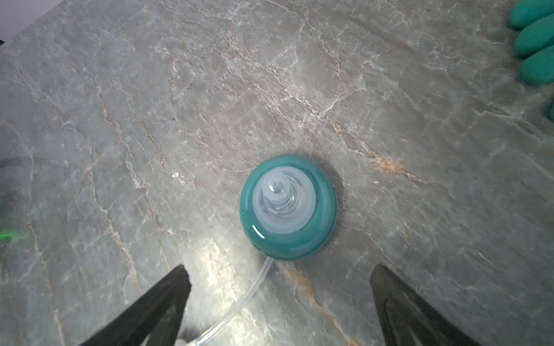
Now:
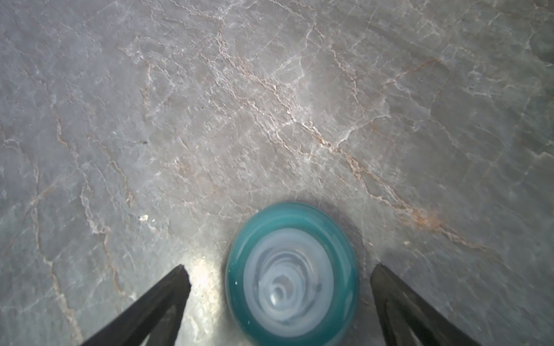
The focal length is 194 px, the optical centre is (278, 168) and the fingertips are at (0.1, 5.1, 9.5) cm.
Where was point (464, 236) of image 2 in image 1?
[420, 175]
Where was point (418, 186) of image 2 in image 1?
[386, 141]
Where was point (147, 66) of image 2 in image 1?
[172, 59]
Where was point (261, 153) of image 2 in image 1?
[264, 122]
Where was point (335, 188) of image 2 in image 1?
[322, 146]
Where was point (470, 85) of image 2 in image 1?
[430, 62]
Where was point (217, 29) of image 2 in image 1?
[227, 28]
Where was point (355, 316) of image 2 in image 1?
[335, 234]
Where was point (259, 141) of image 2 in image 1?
[263, 113]
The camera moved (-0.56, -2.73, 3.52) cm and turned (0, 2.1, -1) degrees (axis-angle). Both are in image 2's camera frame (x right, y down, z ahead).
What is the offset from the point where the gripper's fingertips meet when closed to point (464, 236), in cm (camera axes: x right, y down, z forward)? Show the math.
Same point in image 1: (420, 175)
Lens distortion: small
With the camera's turn undone = (420, 175) rotated by (0, -2.1, 1) degrees = (409, 177)
Disparity in y = 177 - 236 = -59 px
Pixels from centre = 177 - 168 = 9 px
Depth = (focal length * move down - pixels from centre * move ahead) / disparity = (194 * (-2.73) - 9 * 3.52) / (-59) = (-529.62 - 31.68) / (-59) = -561.3 / (-59) = 9.5 cm
Right of the camera ~ 9.1 cm
Down from the camera ~ 3.1 cm
From the fingertips = (right, down, depth) - fingertips = (9.1, 3.1, 9.5) - (0.1, 5.1, 9.5) = (9.0, -2.0, 0.0) cm
Between the fingers? no
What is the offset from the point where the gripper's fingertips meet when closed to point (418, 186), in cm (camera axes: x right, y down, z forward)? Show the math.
Same point in image 1: (386, 141)
Lens distortion: small, but non-square pixels can throw off triangulation
Depth ~ 11.2 cm
Right of the camera = (x - centre x) * depth / focal length = (418 - 278) * 11.2 / 194 = 8.1 cm
Down from the camera = (y - centre y) * depth / focal length = (186 - 168) * 11.2 / 194 = 1.0 cm
From the fingertips = (right, down, depth) - fingertips = (8.1, 1.0, 11.2) - (0.1, 5.1, 9.5) = (8.0, -4.1, 1.7) cm
Between the fingers? no
